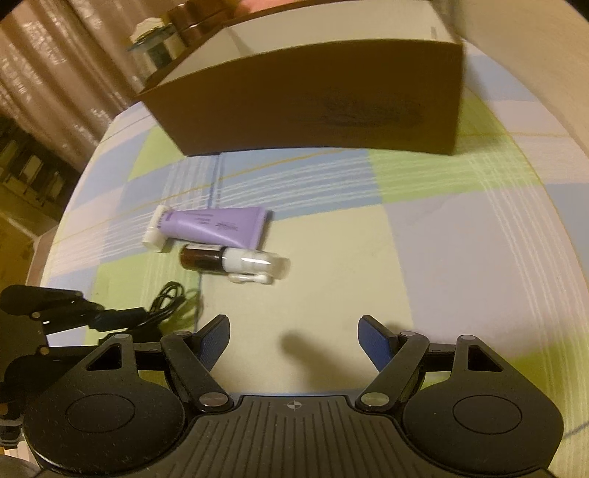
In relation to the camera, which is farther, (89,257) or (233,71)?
(89,257)

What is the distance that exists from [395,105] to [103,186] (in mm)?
473

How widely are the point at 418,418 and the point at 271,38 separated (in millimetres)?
516

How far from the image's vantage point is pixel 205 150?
329mm

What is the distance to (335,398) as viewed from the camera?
5.8 centimetres

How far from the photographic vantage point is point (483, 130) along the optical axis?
0.227 m

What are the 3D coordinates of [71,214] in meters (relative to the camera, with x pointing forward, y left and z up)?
(0.404, 0.431, 0.078)

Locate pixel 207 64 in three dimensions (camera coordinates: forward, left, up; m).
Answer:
(0.340, 0.135, 0.298)

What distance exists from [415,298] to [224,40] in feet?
1.579

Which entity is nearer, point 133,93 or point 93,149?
point 133,93

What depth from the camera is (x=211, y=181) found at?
30.7 cm

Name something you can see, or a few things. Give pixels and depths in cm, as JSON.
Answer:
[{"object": "purple tube", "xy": [217, 228], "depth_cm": 24.2}, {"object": "open cardboard box", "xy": [313, 103], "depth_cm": 22.3}, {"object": "white cap", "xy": [154, 229], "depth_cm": 26.5}]

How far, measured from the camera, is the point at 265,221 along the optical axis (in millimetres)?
252

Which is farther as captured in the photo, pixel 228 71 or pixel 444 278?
pixel 228 71

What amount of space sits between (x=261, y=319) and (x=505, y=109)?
0.373m

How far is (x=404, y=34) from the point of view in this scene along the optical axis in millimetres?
292

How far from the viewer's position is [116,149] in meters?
0.456

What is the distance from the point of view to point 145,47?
364 millimetres
